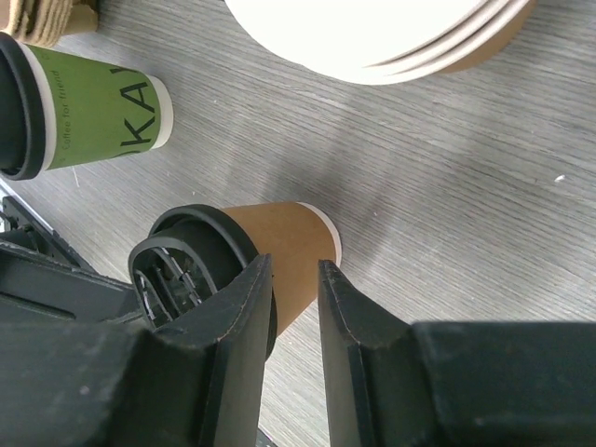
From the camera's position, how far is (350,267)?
0.771ft

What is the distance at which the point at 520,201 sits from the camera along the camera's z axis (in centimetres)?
17.4

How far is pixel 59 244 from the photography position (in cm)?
47.2

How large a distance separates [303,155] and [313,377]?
0.17 meters

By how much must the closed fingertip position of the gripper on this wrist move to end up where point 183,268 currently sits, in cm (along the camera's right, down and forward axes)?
(-4.9, 0.3, 1.5)

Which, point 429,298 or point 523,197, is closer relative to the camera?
point 523,197

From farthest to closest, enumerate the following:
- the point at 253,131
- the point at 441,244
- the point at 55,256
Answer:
the point at 55,256
the point at 253,131
the point at 441,244

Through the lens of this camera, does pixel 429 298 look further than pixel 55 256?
No

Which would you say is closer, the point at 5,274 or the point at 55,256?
the point at 5,274

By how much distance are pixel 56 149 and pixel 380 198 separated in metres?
0.20

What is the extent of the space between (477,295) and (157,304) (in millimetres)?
165

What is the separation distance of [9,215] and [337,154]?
0.55m

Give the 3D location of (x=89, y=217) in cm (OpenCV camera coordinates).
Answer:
(-24.0, -0.6, 41.5)

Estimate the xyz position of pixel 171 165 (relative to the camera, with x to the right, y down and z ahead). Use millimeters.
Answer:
(-110, -50, 313)

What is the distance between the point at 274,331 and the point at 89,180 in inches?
13.22

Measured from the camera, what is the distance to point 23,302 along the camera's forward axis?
0.589 feet

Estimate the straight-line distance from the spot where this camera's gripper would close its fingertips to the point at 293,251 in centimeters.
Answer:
3.7

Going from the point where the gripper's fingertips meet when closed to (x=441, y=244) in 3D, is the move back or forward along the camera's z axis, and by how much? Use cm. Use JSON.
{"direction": "forward", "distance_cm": 5.0}

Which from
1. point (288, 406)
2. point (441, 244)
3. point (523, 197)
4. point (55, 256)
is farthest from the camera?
point (55, 256)

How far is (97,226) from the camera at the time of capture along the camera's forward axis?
1.345 feet

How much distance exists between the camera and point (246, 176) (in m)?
0.27

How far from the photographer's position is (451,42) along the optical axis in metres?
0.08

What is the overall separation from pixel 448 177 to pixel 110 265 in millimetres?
375

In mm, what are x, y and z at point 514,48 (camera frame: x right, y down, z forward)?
(96, -78, 162)

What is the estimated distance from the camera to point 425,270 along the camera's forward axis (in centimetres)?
20.8

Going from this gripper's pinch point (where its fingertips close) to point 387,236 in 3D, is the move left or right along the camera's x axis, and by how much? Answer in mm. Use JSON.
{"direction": "right", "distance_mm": 55}

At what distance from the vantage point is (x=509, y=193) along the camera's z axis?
0.575ft
